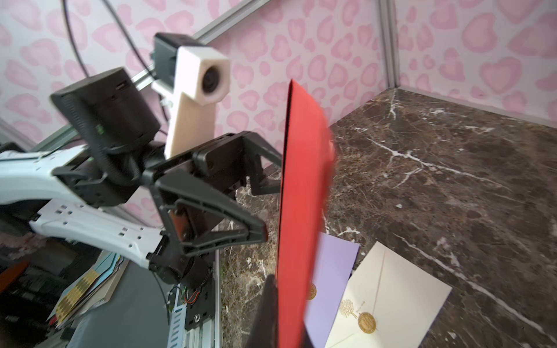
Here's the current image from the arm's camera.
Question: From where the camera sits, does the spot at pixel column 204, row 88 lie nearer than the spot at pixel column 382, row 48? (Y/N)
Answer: Y

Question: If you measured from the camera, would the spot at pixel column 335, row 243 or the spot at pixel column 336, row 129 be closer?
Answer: The spot at pixel column 335, row 243

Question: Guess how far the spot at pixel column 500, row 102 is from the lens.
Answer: 431 mm

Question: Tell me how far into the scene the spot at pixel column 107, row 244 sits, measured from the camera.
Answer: 351 mm

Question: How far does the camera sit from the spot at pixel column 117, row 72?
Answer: 161 mm

